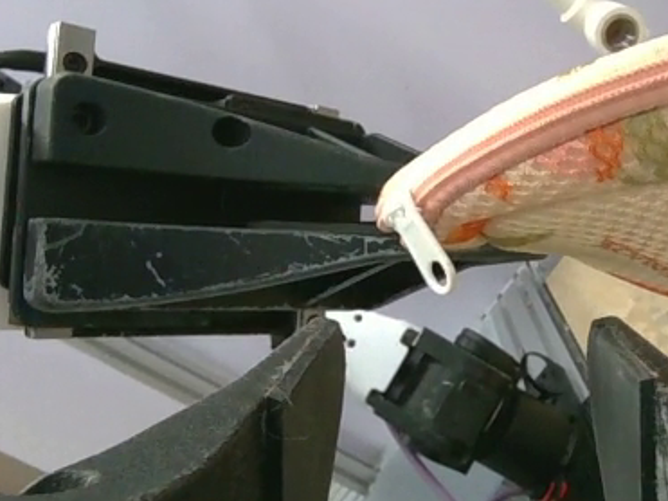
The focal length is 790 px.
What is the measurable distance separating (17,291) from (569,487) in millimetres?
434

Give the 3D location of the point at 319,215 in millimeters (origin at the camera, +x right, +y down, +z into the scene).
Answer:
(-3, -9, 208)

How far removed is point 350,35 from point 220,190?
0.575m

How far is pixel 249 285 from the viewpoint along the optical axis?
7.85 inches

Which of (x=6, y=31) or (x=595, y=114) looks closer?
(x=595, y=114)

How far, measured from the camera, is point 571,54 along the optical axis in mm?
738

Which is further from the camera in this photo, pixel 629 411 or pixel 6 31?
pixel 6 31

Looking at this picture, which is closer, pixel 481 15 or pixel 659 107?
pixel 659 107

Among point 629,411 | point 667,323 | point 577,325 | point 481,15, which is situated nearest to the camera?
point 629,411

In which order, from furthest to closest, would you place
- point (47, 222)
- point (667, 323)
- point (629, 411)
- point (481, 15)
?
point (481, 15)
point (667, 323)
point (47, 222)
point (629, 411)

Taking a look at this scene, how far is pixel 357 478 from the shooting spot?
0.913m

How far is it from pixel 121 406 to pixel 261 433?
895 millimetres

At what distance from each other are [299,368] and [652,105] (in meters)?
0.065

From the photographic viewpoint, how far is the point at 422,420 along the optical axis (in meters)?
0.506

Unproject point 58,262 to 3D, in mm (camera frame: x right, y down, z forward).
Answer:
(-62, 3, 192)

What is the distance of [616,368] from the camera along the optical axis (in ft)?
0.384

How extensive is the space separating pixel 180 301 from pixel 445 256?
0.084 m

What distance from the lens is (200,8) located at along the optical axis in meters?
0.751

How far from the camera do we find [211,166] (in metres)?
0.198

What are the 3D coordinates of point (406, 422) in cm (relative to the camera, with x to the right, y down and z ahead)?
(4.8, 11.2, 51.1)

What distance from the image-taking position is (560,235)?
14.7cm

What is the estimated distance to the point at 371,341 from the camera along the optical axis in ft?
1.742

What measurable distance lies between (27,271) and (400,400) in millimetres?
352
